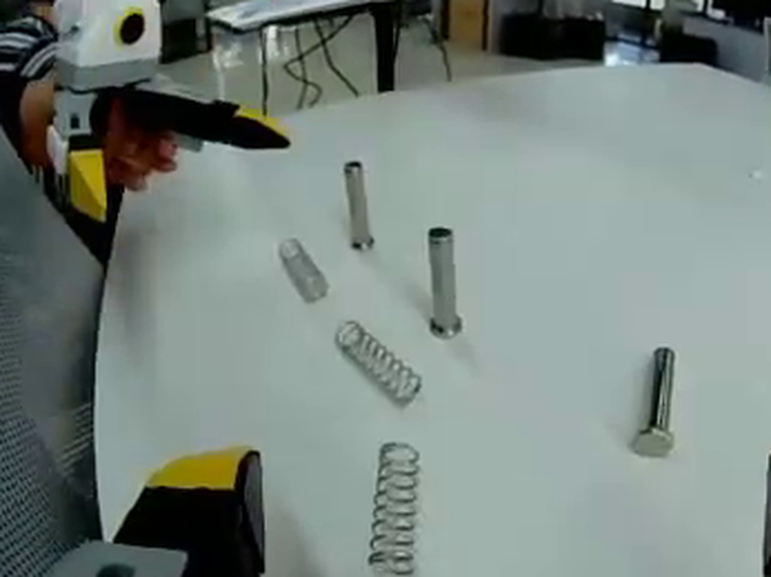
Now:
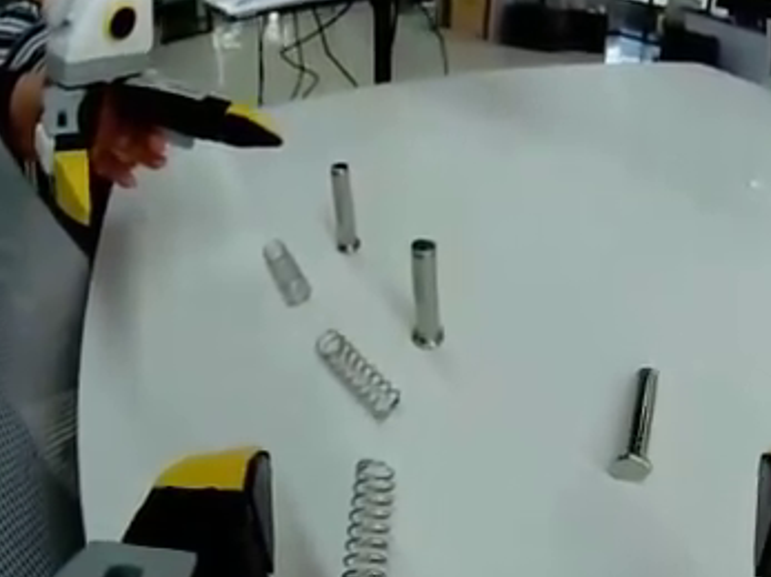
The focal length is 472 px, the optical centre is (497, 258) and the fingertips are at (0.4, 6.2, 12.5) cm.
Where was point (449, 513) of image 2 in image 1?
[474, 494]
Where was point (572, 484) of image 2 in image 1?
[594, 463]
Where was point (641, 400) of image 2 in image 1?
[659, 378]
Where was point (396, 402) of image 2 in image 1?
[418, 388]
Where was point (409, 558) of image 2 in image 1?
[434, 541]
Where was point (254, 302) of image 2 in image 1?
[270, 301]
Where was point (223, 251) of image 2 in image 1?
[238, 253]
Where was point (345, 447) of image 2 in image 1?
[367, 432]
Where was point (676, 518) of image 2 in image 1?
[695, 499]
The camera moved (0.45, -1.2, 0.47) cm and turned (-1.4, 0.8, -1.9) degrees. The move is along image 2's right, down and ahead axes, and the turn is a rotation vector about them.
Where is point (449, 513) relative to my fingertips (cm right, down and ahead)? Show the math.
Same point in image 1: (474, 494)
Lens distortion: too large to triangulate
Estimated depth ≈ 16.1 cm
Right of the camera ≈ -1.8 cm
Down from the camera ≈ 9.8 cm
From the fingertips = (right, down, depth) - fingertips = (-1.8, 9.8, 16.1) - (0.4, 6.2, 12.5) = (-2.2, 3.6, 3.6) cm
Between the fingers? no
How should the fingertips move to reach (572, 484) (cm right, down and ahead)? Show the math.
Same point in image 1: (594, 463)
Lens distortion: too large to triangulate
Estimated depth ≈ 17.4 cm
Right of the camera ≈ 3.0 cm
Down from the camera ≈ 9.2 cm
From the fingertips = (right, down, depth) - fingertips = (3.0, 9.2, 17.4) - (0.4, 6.2, 12.5) = (2.6, 3.0, 4.9) cm
Between the fingers? no
